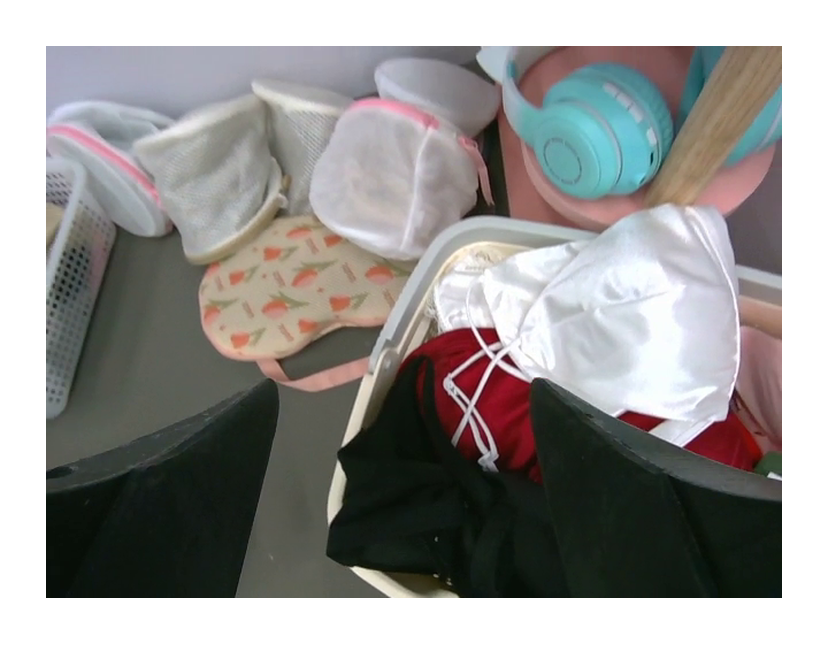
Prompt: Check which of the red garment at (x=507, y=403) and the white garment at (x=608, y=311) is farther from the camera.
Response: the red garment

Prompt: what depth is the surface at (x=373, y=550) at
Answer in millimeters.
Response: about 277mm

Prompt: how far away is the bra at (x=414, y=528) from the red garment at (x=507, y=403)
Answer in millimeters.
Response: about 105mm

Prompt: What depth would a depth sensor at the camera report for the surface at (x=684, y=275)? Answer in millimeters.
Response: about 251mm

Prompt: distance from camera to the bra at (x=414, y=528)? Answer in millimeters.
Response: about 239mm

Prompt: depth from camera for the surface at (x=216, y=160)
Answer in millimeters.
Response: about 504mm

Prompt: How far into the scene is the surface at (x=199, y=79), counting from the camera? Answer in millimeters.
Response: about 569mm

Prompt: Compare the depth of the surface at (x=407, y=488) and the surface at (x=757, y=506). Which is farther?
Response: the surface at (x=407, y=488)

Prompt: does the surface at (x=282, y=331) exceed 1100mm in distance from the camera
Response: no

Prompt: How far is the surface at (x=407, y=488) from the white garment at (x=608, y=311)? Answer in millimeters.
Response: about 155mm

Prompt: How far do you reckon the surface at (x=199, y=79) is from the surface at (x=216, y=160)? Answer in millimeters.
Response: about 152mm

